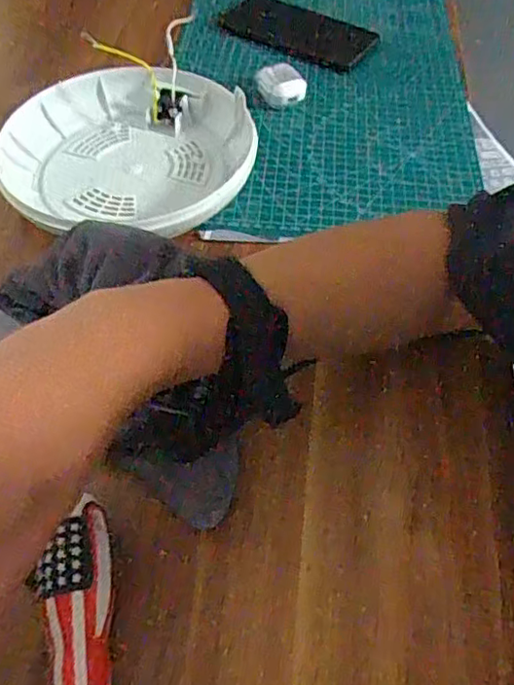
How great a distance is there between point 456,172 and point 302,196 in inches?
5.42

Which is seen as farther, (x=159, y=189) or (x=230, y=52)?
(x=230, y=52)

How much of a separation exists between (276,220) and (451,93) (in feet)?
0.766

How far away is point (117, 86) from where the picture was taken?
21.47 inches

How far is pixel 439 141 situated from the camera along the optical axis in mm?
537

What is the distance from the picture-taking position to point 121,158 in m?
0.517

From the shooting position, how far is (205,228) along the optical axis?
0.477 m

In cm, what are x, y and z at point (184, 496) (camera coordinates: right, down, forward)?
(-4.0, 8.4, 34.3)

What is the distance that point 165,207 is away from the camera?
1.570 feet

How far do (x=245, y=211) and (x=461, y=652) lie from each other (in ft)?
1.089

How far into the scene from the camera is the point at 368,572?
1.103ft

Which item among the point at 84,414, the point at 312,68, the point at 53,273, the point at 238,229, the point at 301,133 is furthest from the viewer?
the point at 312,68

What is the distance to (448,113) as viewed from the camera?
55.2cm

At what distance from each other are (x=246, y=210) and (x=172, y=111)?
0.125 metres

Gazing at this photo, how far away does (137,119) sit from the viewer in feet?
1.863

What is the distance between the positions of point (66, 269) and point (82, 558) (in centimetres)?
17.7

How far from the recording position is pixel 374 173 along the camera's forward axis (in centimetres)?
51.4

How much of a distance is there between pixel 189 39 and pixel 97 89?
0.448 feet

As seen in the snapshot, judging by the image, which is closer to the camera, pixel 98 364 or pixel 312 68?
pixel 98 364

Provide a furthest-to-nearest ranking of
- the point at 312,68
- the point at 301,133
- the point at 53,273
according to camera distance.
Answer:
the point at 312,68, the point at 301,133, the point at 53,273

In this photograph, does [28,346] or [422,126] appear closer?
[28,346]

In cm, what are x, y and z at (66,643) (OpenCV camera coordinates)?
(-8.6, 13.6, 29.0)

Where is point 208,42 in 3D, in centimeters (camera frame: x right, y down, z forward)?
(-5.0, -31.5, 62.1)
